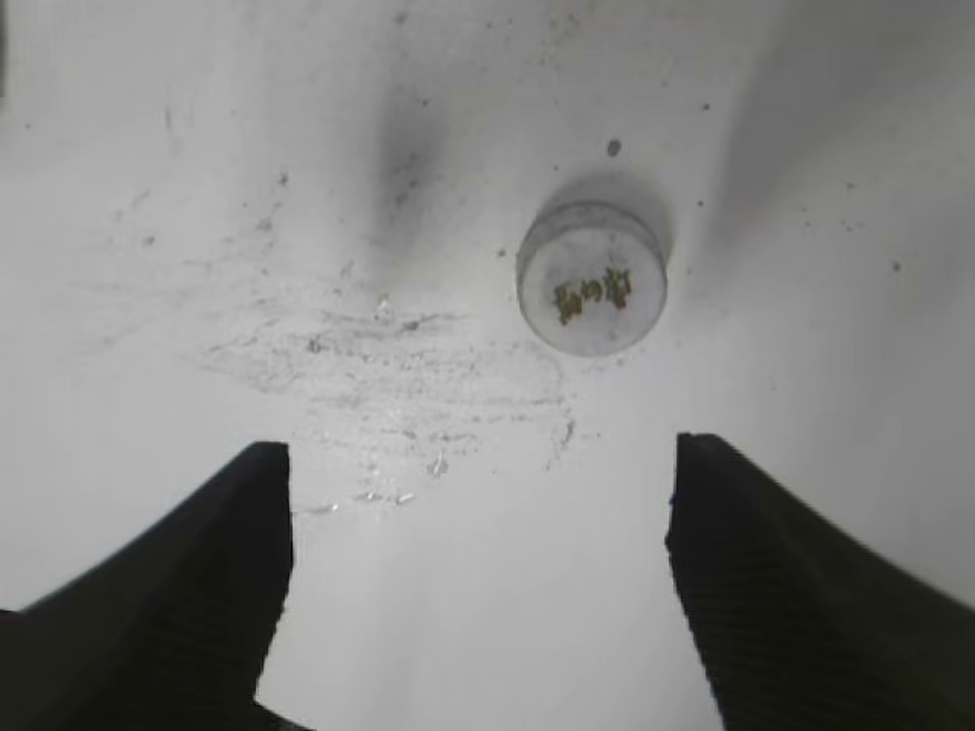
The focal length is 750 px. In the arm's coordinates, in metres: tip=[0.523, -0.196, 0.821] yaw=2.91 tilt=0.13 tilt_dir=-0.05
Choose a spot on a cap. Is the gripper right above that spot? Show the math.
Cap: at (593, 277)
Spot straight below the gripper: (509, 355)
Offset right in the image ≈ 0.016 m
Offset up in the image ≈ 0.023 m
Image right, in the arm's axes = (cos(yaw), sin(yaw)) = (cos(2.91), sin(2.91)) = (-0.973, 0.230)
Image up, in the arm's axes = (-sin(yaw), cos(yaw)) = (-0.230, -0.973)
Move = offset right × image right + offset up × image up = 0.016 × (-0.973, 0.230) + 0.023 × (-0.230, -0.973) = (-0.021, -0.019) m
Goal = tip + move = (0.523, -0.196) + (-0.021, -0.019) = (0.502, -0.215) m
Distance to move = √((-0.021)² + (-0.019)²) = 0.028 m
Lined up (within 0.02 m)? 0.028 ≥ 0.02, so no
